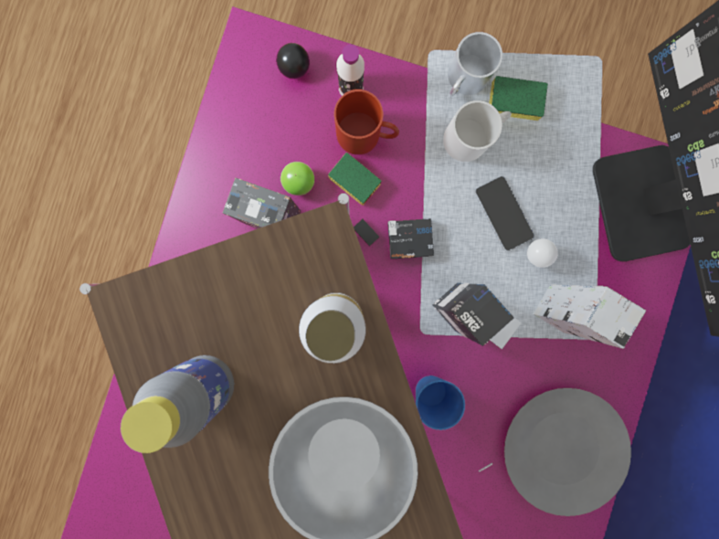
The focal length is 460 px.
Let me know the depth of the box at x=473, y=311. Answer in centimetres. 74.8 cm
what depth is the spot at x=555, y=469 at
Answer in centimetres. 94.6 cm
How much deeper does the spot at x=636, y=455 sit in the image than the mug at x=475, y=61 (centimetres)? 16.0 cm
